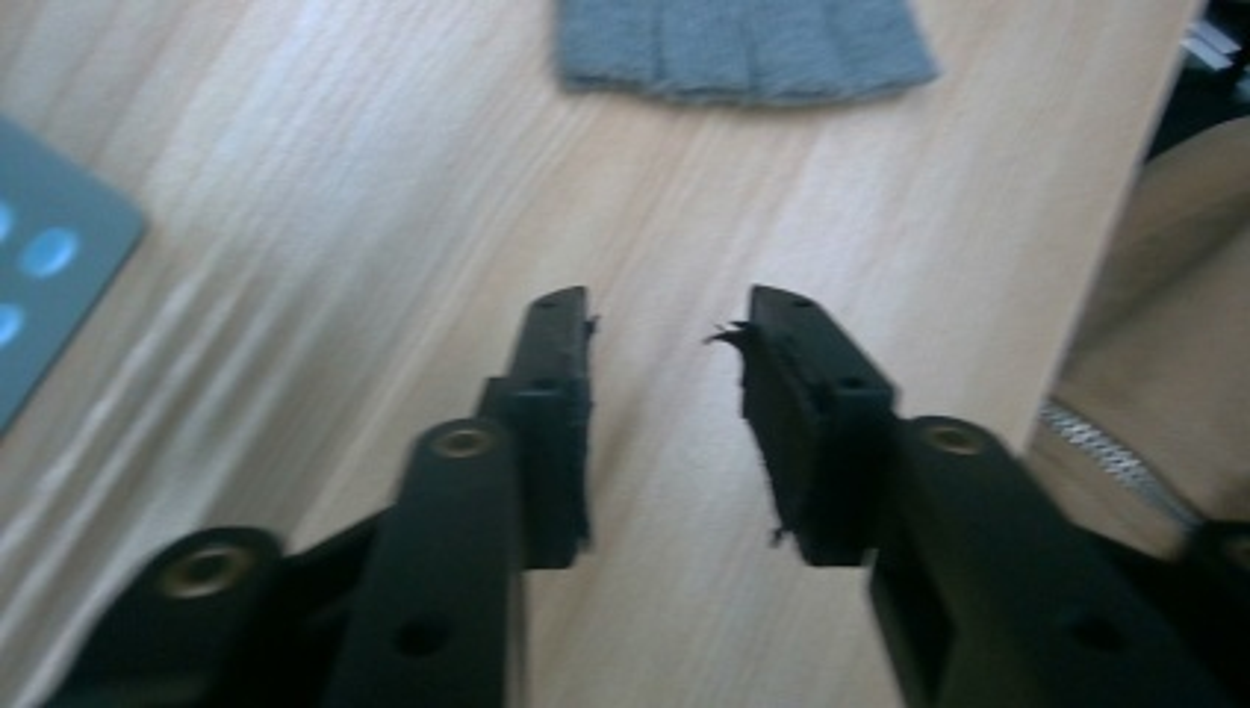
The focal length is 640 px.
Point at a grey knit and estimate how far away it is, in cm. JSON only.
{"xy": [773, 51], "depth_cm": 14.9}
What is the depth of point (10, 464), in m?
0.122
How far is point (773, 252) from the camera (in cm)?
15.3
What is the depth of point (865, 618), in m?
0.148
